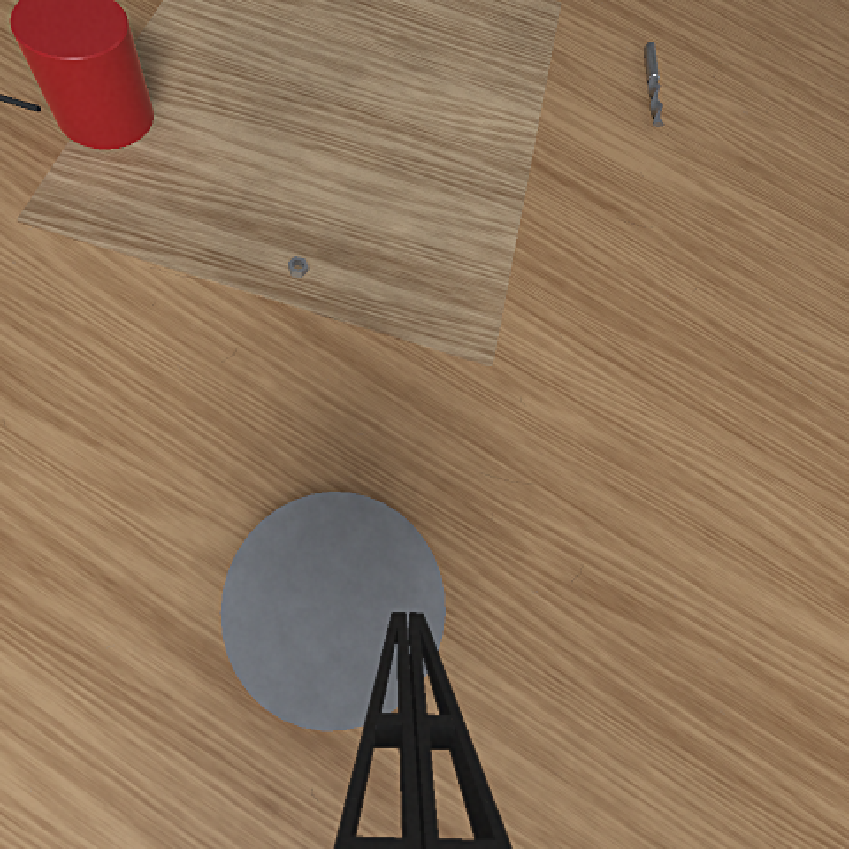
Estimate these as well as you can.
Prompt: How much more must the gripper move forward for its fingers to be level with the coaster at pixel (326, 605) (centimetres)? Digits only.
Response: 6.3

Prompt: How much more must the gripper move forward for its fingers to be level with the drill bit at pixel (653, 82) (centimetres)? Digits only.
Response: 37.8

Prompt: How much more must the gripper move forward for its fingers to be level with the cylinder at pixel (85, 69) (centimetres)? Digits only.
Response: 22.2

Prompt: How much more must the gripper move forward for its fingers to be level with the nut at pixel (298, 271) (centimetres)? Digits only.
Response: 19.6

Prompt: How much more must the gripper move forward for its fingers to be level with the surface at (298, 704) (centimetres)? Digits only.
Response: 3.1

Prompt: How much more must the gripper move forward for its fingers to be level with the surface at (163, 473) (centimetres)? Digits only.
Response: 10.4

